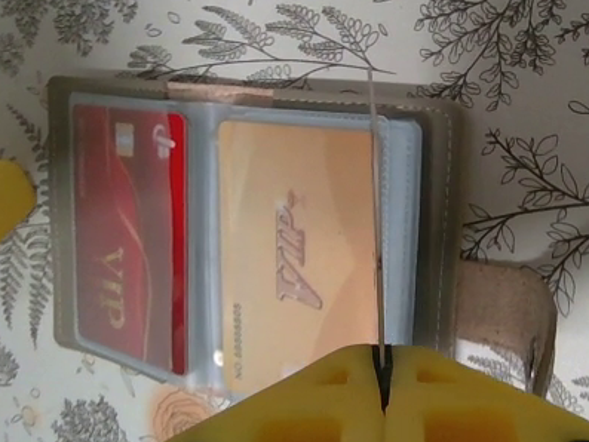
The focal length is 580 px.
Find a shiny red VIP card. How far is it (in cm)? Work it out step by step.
Position in the image: (129, 152)
Endpoints: (129, 109), (129, 355)
Apparent span = 355 - 109 = 246 px
Physical span ≈ 8.7 cm
Depth = focal length · physical span / apparent span = 580 · 8.7 / 246 = 20.5 cm
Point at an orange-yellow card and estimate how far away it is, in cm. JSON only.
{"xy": [298, 230], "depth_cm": 16.2}
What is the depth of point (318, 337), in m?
0.164
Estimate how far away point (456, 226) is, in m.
0.149
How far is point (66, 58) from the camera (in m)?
0.215
